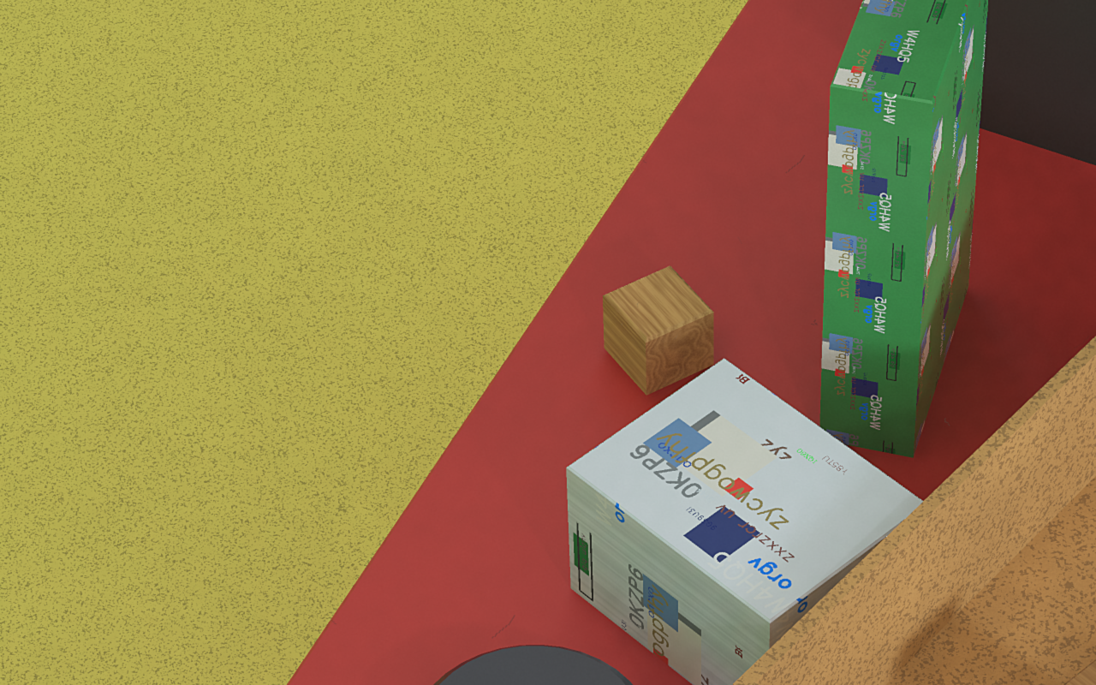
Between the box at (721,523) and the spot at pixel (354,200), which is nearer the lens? the box at (721,523)
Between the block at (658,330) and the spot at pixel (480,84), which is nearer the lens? the block at (658,330)
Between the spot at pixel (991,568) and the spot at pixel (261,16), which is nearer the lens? the spot at pixel (991,568)
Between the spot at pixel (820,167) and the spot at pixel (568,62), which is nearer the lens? the spot at pixel (820,167)
